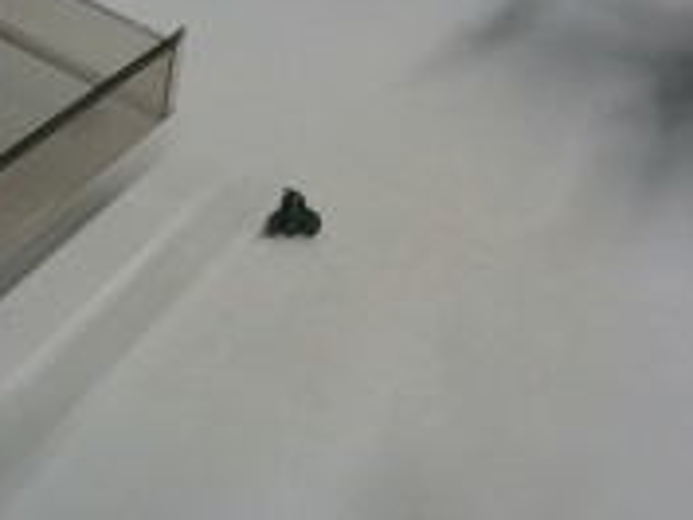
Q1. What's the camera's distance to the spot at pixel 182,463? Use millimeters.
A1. 205 mm.

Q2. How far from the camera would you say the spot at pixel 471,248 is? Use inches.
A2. 10.8 in.

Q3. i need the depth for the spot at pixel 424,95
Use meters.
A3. 0.333 m.

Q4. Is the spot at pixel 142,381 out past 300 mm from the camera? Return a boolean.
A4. False

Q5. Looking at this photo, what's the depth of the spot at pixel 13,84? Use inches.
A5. 11.6 in.

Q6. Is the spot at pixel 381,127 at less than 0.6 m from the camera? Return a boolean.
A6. True

